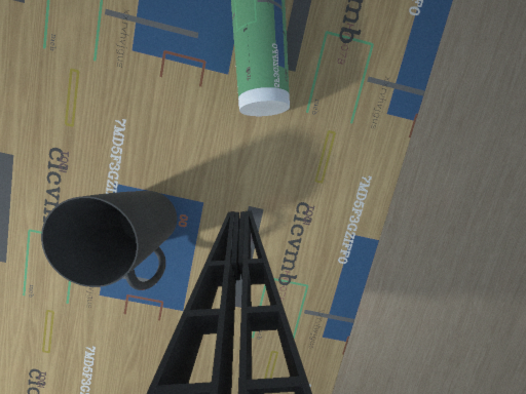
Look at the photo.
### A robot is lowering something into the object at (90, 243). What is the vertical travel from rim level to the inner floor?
11.0 centimeters

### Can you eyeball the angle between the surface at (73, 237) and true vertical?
2 degrees

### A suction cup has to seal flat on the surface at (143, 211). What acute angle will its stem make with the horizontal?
2 degrees

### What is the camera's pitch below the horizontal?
82 degrees

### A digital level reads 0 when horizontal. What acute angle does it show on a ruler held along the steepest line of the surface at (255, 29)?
11 degrees

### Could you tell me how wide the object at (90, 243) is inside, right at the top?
9.5 centimeters

